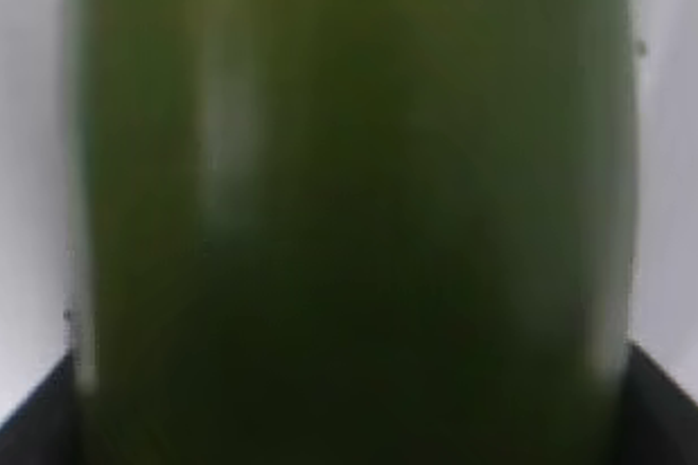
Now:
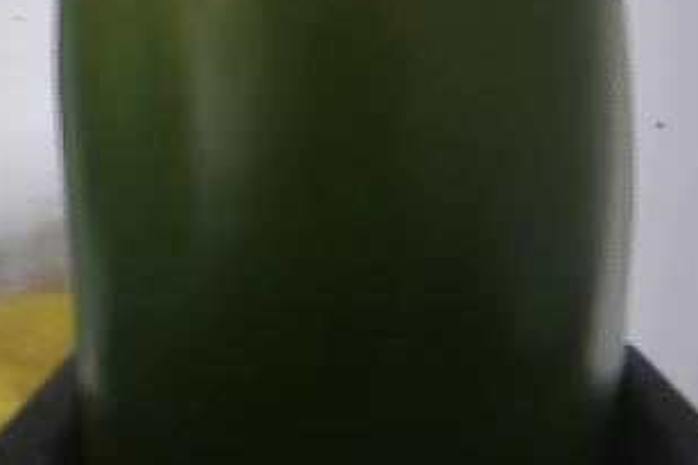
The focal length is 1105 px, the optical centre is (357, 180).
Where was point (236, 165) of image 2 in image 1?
moved
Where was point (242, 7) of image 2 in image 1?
moved
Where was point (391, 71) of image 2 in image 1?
moved
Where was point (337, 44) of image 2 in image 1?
moved
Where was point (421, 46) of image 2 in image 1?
moved
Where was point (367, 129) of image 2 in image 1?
moved
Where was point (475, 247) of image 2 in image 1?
moved
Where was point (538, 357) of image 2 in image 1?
on the gripper
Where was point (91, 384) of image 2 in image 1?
on the gripper
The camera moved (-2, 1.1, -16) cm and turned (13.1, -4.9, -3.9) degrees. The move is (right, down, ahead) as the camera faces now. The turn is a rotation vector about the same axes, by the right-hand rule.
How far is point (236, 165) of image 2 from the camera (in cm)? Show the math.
Match in image 1: it moved, so can't triangulate
Depth ~ 7.8 cm
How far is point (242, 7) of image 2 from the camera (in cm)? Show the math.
Match in image 1: it moved, so can't triangulate
Depth ~ 7.6 cm
